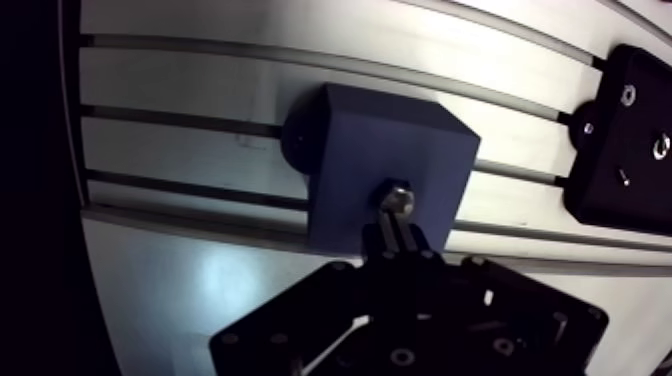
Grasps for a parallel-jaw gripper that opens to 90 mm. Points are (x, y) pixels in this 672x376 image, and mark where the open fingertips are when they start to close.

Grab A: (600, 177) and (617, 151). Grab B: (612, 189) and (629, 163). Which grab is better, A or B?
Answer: B

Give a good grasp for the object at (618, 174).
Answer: [[608, 188], [629, 159]]

